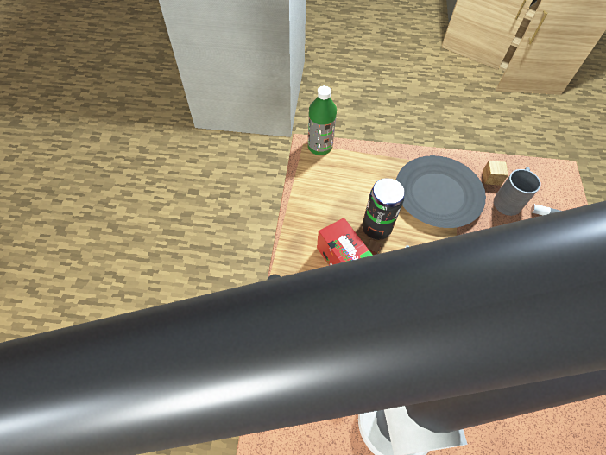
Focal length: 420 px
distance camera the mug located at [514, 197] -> Roughly 958 millimeters from the viewpoint.
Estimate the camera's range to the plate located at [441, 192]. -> Estimated at 1037 millimeters.
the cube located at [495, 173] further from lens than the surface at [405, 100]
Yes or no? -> No
